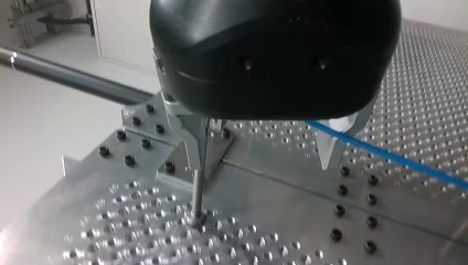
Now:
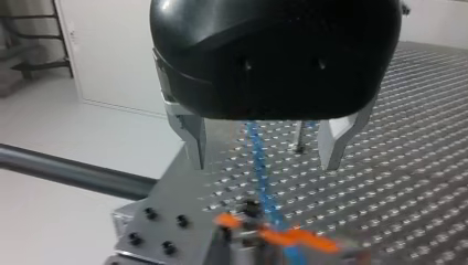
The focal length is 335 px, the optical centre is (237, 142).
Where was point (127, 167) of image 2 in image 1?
hidden
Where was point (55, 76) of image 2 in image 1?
[77, 32]
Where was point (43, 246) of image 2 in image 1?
[57, 178]
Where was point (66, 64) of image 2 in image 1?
[88, 22]
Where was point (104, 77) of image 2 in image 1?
[122, 36]
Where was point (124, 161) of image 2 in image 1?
hidden
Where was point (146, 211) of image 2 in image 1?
[147, 107]
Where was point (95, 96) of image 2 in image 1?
[113, 54]
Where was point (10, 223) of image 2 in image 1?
[29, 156]
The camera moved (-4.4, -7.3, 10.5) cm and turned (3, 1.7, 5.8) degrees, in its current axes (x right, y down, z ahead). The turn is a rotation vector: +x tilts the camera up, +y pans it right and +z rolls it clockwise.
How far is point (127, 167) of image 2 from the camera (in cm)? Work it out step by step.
Match in image 1: hidden, so can't triangulate
Estimated depth ≈ 139.1 cm
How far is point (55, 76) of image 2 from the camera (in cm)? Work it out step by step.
Match in image 1: (77, 32)
Lens distortion: small
With the camera's turn undone = (77, 32) rotated by (-3, -1.7, -5.8) degrees = (58, 67)
Disparity in y = 67 − 76 = -9 px, too small to triangulate
Estimated depth ≈ 198.4 cm
